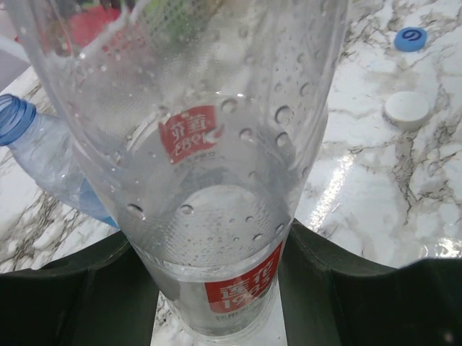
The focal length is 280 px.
Suppose another picture is butted against this photo's right edge. Is the white cap @ (406, 107) nearer that shared border than the opposite edge? -> Yes.
Which half of the photo would you search to find the white cap @ (406, 107), left or right? -> Right.
